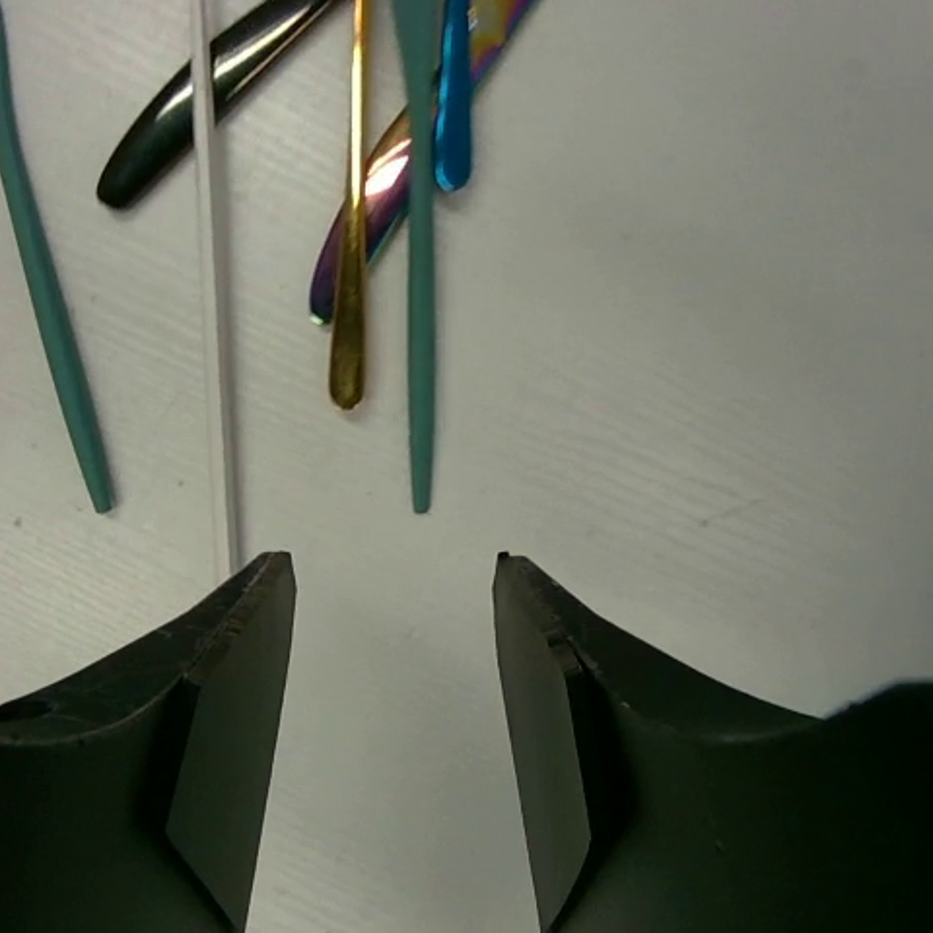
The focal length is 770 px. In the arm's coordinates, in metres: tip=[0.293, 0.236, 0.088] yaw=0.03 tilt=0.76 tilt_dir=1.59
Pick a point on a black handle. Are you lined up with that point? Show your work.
Black handle: at (156, 146)
Spot straight below the gripper: (392, 503)
Gap right in the image: about -0.067 m
Gap up in the image: about 0.106 m
Image right, in the arm's axes = (cos(yaw), sin(yaw)) = (cos(0.03), sin(0.03)) = (1.000, 0.030)
Image up, in the arm's axes = (-sin(yaw), cos(yaw)) = (-0.030, 1.000)
Move = gap right * image right + gap up * image up = -0.067 * (1.000, 0.030) + 0.106 * (-0.030, 1.000) = (-0.070, 0.104) m
Target = tip + move = (0.293, 0.236) + (-0.070, 0.104) = (0.223, 0.340) m
Length of the move = sqrt((-0.070)^2 + 0.104^2) = 0.125 m
Lined up (within 0.02 m)? 0.125 >= 0.02, so no
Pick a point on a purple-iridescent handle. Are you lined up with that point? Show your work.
Purple-iridescent handle: at (381, 191)
Spot straight below the gripper: (392, 503)
Gap right in the image: about -0.001 m
Gap up in the image: about 0.091 m
Image right, in the arm's axes = (cos(yaw), sin(yaw)) = (cos(0.03), sin(0.03)) = (1.000, 0.030)
Image up, in the arm's axes = (-sin(yaw), cos(yaw)) = (-0.030, 1.000)
Move = gap right * image right + gap up * image up = -0.001 * (1.000, 0.030) + 0.091 * (-0.030, 1.000) = (-0.004, 0.091) m
Target = tip + move = (0.293, 0.236) + (-0.004, 0.091) = (0.289, 0.327) m
Length of the move = sqrt((-0.004)^2 + 0.091^2) = 0.091 m
Lined up (within 0.02 m)? 0.091 >= 0.02, so no
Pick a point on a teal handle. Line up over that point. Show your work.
Teal handle: at (418, 292)
Spot straight below the gripper: (392, 503)
Gap right in the image: about 0.009 m
Gap up in the image: about 0.063 m
Image right, in the arm's axes = (cos(yaw), sin(yaw)) = (cos(0.03), sin(0.03)) = (1.000, 0.030)
Image up, in the arm's axes = (-sin(yaw), cos(yaw)) = (-0.030, 1.000)
Move = gap right * image right + gap up * image up = 0.009 * (1.000, 0.030) + 0.063 * (-0.030, 1.000) = (0.007, 0.063) m
Target = tip + move = (0.293, 0.236) + (0.007, 0.063) = (0.300, 0.299) m
Length of the move = sqrt(0.007^2 + 0.063^2) = 0.063 m
Lined up before moving (within 0.02 m)? 0.063 >= 0.02, so no
